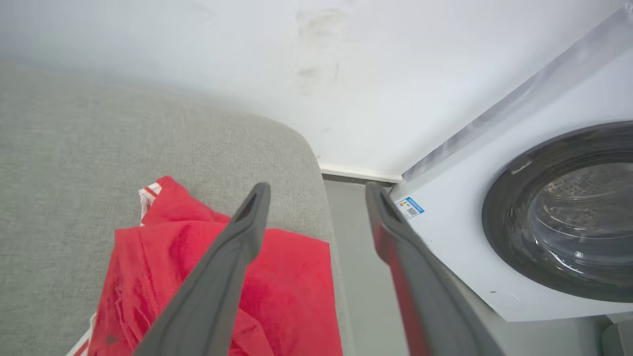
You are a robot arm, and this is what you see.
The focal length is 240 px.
* **depth reading for the spot at pixel (177, 310):** 2.3 inches
* **the spot at pixel (303, 202) depth from viewpoint:** 12.9 inches
* **depth reading for the spot at pixel (570, 28):** 17.0 inches
* **distance camera to the spot at pixel (423, 103):** 22.0 inches
* **depth reading for the spot at pixel (209, 28):** 14.9 inches
* **camera-to-spot at pixel (344, 95) distance:** 20.3 inches
* **line length the spot at pixel (177, 310) to the spot at pixel (209, 28):** 17.2 inches
* **the spot at pixel (249, 94) camera depth:** 19.1 inches
